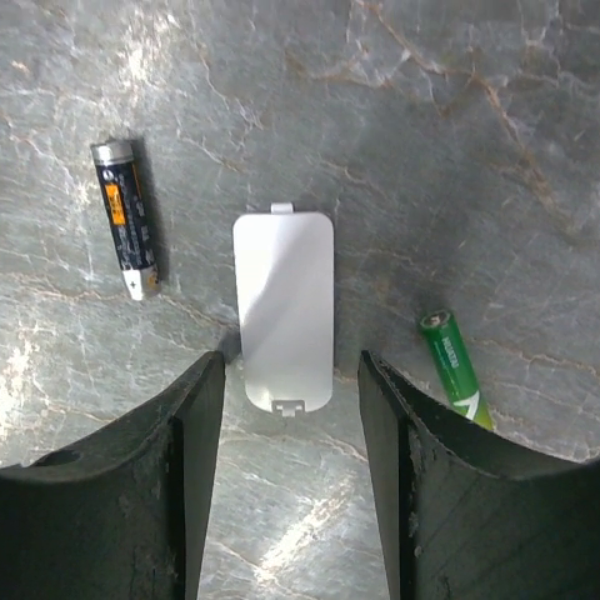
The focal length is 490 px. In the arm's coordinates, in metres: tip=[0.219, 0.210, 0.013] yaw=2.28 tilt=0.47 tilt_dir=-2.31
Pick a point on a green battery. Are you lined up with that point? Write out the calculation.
Green battery: at (439, 328)
Going straight down, the gripper lands at: (289, 360)
Offset right in the picture ≈ 0.042 m
Offset up in the picture ≈ 0.015 m
Picture right, in the arm's axes = (cos(yaw), sin(yaw)) = (cos(2.28), sin(2.28)) = (-0.651, 0.759)
Picture up, in the arm's axes = (-sin(yaw), cos(yaw)) = (-0.759, -0.651)
Move = offset right × picture right + offset up × picture up = 0.042 × (-0.651, 0.759) + 0.015 × (-0.759, -0.651) = (-0.039, 0.022) m
New position = tip + move = (0.219, 0.210) + (-0.039, 0.022) = (0.180, 0.232) m
Length of the move = √((-0.039)² + 0.022²) = 0.045 m
Lined up (within 0.02 m)? 0.045 ≥ 0.02, so no
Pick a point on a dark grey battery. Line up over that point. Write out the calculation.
Dark grey battery: at (114, 159)
Going straight down, the gripper lands at: (289, 360)
Offset right in the picture ≈ -0.042 m
Offset up in the picture ≈ 0.060 m
Picture right, in the arm's axes = (cos(yaw), sin(yaw)) = (cos(2.28), sin(2.28)) = (-0.651, 0.759)
Picture up, in the arm's axes = (-sin(yaw), cos(yaw)) = (-0.759, -0.651)
Move = offset right × picture right + offset up × picture up = -0.042 × (-0.651, 0.759) + 0.060 × (-0.759, -0.651) = (-0.018, -0.071) m
New position = tip + move = (0.219, 0.210) + (-0.018, -0.071) = (0.201, 0.139) m
Length of the move = √((-0.018)² + (-0.071)²) = 0.073 m
Lined up before moving (within 0.02 m)? 0.073 ≥ 0.02, so no
